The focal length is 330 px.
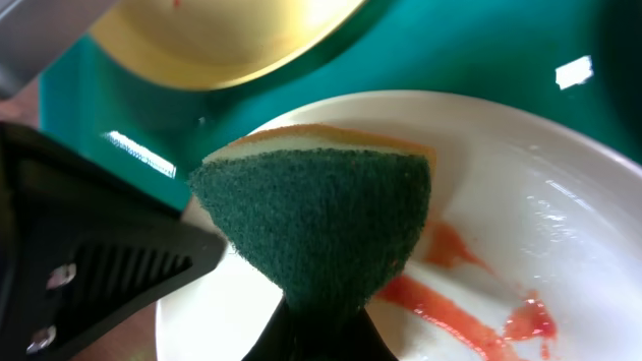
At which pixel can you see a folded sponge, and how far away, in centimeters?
[313, 222], 6.4 centimeters

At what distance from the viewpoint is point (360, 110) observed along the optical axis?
0.10 metres

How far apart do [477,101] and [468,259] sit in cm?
4.8

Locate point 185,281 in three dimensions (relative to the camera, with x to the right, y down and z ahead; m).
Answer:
(-0.055, 0.041, 0.133)

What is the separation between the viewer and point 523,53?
0.09m

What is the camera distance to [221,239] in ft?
0.46

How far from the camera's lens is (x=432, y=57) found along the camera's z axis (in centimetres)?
10.3

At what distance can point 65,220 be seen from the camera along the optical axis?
0.265ft

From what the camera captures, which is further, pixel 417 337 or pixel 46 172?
pixel 417 337

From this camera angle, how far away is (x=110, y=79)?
0.567 ft

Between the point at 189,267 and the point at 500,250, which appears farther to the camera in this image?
the point at 189,267

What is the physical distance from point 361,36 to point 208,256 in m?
0.10

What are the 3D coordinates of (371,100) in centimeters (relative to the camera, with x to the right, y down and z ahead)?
(1.6, -2.5, 10.2)

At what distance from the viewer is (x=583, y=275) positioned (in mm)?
89

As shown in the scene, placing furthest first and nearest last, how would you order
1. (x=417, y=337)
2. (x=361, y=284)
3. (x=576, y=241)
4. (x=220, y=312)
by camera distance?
(x=220, y=312)
(x=417, y=337)
(x=576, y=241)
(x=361, y=284)

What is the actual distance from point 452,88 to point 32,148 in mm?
125

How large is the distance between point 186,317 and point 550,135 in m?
0.15

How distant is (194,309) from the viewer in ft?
0.48
